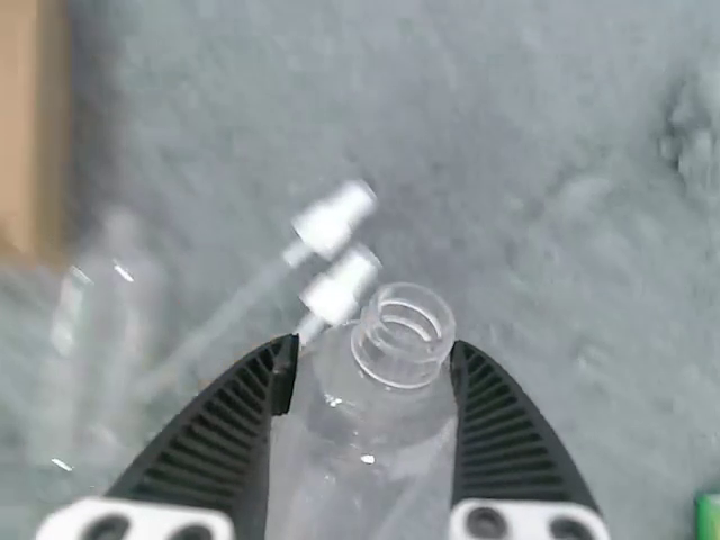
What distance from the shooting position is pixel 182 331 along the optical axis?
0.258 m

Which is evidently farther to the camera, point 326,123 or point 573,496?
point 326,123

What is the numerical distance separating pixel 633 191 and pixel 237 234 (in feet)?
0.806

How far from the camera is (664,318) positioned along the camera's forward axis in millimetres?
320

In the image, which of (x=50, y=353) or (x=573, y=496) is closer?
(x=573, y=496)

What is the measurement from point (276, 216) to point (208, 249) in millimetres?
39

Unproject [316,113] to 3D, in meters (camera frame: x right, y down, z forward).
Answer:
(-0.031, -0.090, 0.290)

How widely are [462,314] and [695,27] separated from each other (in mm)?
265

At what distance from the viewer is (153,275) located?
259 millimetres

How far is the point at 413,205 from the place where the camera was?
0.964ft

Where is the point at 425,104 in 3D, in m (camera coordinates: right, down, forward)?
(0.033, -0.101, 0.306)

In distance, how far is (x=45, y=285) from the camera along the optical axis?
242 millimetres

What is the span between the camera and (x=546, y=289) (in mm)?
308

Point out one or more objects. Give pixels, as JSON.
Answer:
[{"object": "uncapped bottle", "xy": [360, 422]}]

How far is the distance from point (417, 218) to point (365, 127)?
0.061 m

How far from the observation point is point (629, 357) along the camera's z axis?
12.39 inches

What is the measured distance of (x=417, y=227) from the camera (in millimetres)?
292
